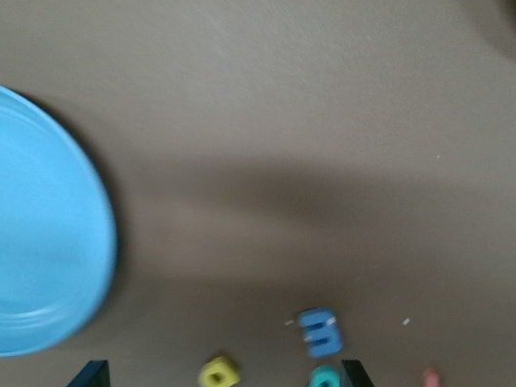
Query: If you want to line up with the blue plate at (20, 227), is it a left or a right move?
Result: Left!
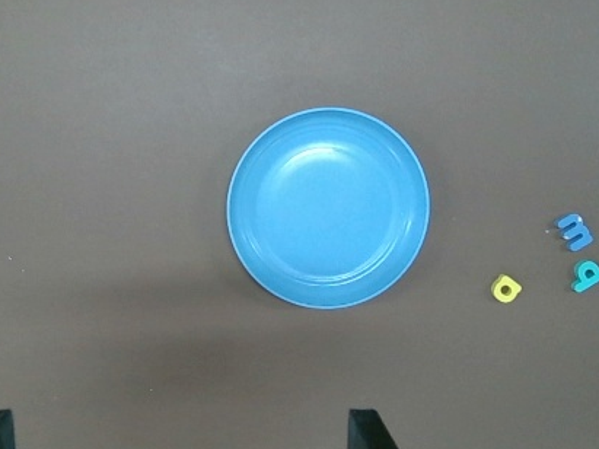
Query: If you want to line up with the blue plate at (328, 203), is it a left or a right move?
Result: Right!
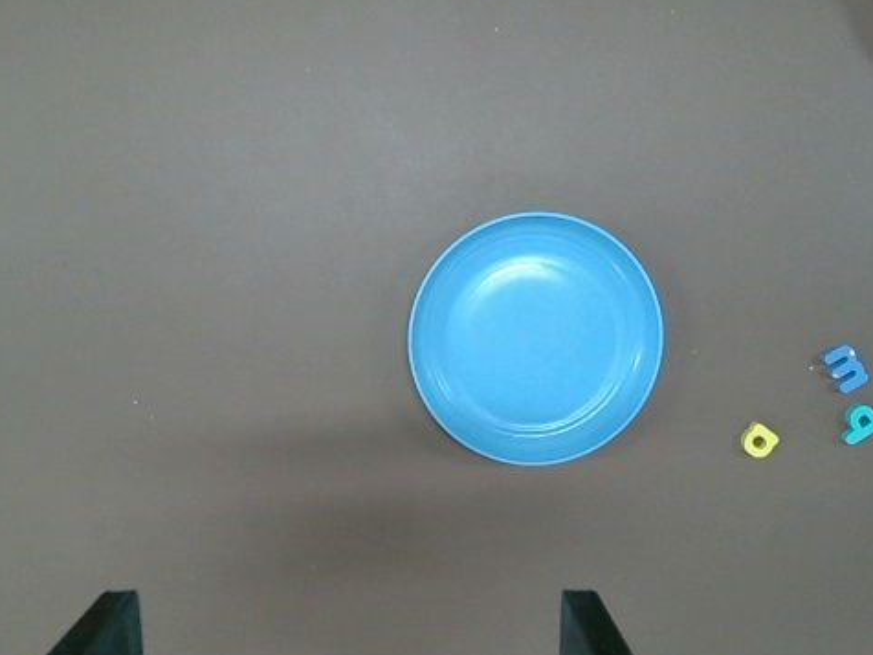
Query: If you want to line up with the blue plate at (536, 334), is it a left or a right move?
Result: Right!
